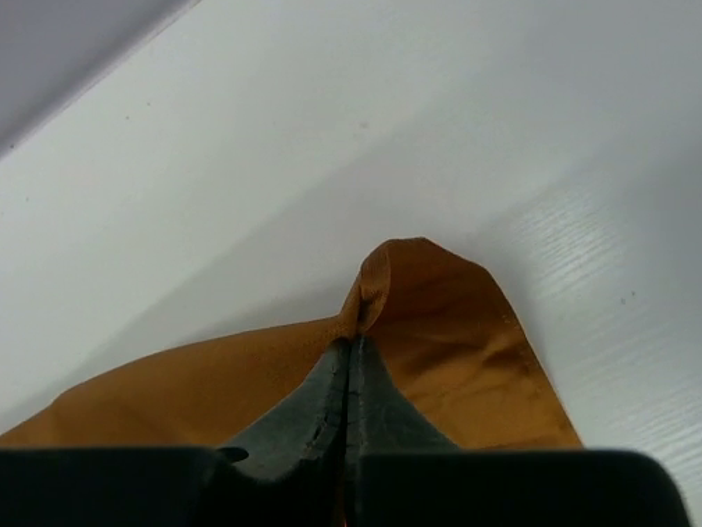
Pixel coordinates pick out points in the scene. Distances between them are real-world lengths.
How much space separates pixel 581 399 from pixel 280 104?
25.4cm

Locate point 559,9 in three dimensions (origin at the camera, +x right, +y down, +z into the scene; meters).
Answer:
(0.120, -0.146, 0.313)

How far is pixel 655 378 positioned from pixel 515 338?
7.8 cm

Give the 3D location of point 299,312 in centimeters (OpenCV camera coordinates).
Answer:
(-3.2, 3.1, 34.4)

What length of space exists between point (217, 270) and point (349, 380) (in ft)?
0.87

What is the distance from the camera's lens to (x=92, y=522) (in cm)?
3.2

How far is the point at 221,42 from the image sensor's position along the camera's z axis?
369 millimetres

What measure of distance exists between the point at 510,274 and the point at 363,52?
0.16m

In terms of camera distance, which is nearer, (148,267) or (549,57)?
(549,57)

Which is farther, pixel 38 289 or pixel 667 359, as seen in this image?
pixel 38 289

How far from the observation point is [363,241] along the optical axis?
0.34 metres

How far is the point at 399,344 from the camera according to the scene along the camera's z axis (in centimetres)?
30.2

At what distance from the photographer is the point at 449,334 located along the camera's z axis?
0.30 metres

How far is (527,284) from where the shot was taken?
309mm

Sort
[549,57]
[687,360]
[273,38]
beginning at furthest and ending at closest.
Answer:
[273,38] → [549,57] → [687,360]

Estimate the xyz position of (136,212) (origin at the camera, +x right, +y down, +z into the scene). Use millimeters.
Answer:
(-145, -35, 379)

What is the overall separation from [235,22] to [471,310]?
0.792 ft

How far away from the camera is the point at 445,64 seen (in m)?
0.33

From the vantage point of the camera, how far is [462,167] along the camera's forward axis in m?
0.32

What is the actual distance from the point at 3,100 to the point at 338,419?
0.39m

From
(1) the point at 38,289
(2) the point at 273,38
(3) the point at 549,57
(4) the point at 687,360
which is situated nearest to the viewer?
(4) the point at 687,360

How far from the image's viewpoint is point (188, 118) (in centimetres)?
37.3

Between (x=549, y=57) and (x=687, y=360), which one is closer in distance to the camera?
(x=687, y=360)
